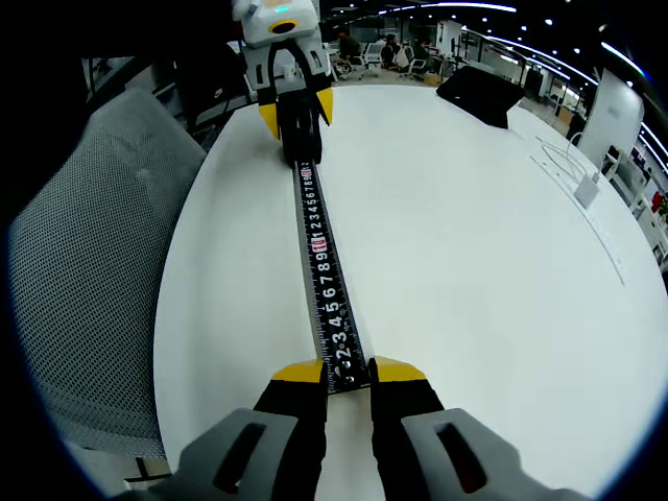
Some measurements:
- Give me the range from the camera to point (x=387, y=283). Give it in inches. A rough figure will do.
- The estimated depth of point (x=387, y=283) from the camera is 6 in.
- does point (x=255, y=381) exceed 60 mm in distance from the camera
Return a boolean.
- True
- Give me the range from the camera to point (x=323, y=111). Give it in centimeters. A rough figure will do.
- From where the picture was taken, point (x=323, y=111) is about 22 cm away.
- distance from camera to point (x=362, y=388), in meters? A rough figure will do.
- Looking through the camera, point (x=362, y=388) is about 0.11 m away.
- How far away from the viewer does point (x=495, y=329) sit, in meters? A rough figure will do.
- The camera sees point (x=495, y=329) at a depth of 0.13 m.
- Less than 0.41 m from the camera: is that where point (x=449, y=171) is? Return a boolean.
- True
